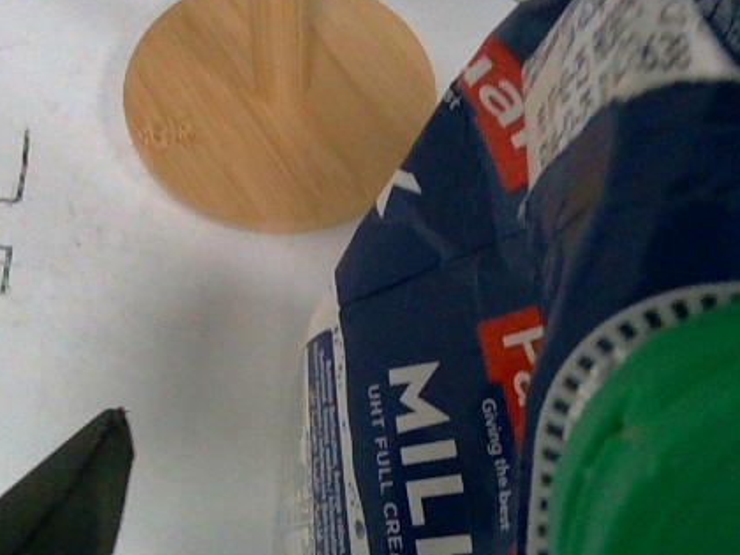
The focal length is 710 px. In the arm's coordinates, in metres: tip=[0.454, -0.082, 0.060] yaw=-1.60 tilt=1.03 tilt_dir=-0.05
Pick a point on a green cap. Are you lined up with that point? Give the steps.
Green cap: at (719, 504)
Going straight down, the gripper lands at: (360, 464)
Offset right in the picture ≈ 0.009 m
Offset up in the picture ≈ -0.023 m
Picture right, in the arm's axes = (cos(yaw), sin(yaw)) = (cos(-1.60), sin(-1.60)) = (-0.029, -1.000)
Picture up, in the arm's axes = (-sin(yaw), cos(yaw)) = (1.000, -0.029)
Move = offset right × picture right + offset up × picture up = 0.009 × (-0.029, -1.000) + (-0.023) × (1.000, -0.029) = (-0.023, -0.008) m
New position = tip + move = (0.454, -0.082) + (-0.023, -0.008) = (0.431, -0.090) m
Distance to move = √((-0.023)² + (-0.008)²) = 0.024 m
Lined up (within 0.02 m)? 0.024 ≥ 0.02, so no
